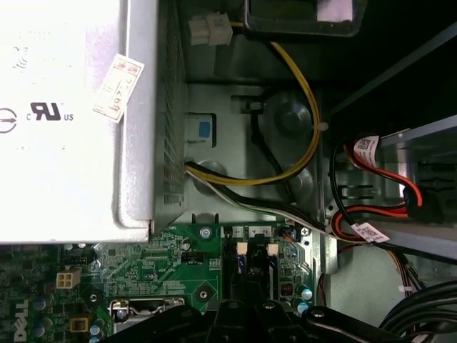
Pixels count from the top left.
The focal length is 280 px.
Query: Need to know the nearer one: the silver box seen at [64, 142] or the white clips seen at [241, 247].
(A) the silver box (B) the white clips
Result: A
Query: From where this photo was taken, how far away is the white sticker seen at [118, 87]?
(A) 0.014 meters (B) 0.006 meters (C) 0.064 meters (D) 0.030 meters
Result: C
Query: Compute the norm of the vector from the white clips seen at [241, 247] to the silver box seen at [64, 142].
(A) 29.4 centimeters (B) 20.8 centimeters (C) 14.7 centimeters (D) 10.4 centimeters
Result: C
